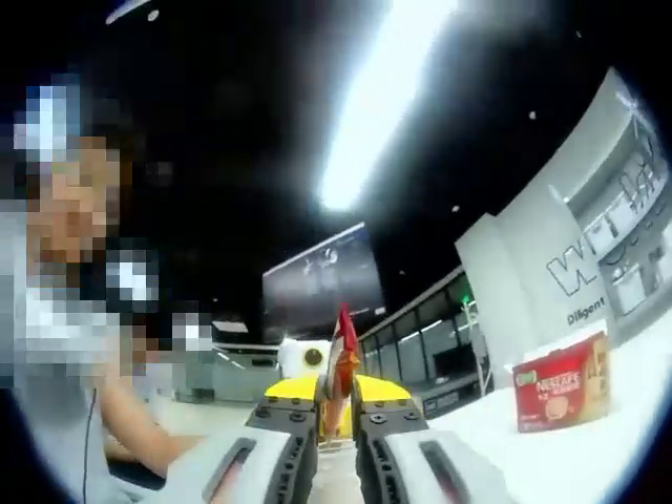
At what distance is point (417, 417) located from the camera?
6.5cm

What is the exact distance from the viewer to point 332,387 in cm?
10.6

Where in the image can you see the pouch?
(341, 341)

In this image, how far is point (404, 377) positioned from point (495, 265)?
3.43m

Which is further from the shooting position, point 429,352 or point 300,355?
point 429,352

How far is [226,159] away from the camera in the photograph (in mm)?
1589

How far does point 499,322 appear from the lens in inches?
80.86

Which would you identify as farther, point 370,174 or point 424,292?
point 424,292

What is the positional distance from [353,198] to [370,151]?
2.247 ft

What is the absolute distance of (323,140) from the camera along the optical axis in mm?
1584

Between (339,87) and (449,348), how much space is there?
4.12 m

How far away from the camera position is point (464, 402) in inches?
73.60

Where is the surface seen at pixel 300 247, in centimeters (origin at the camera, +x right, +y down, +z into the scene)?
(-45.8, -30.0, 273.5)

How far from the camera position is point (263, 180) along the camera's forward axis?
185.8cm

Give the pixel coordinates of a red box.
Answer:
(562,383)

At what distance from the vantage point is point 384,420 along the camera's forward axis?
0.07 metres

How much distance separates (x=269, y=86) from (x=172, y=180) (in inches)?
50.94

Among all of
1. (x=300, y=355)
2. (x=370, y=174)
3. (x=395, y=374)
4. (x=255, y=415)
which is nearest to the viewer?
(x=255, y=415)

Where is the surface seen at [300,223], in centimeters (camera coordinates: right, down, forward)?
(-40.6, -53.3, 238.9)
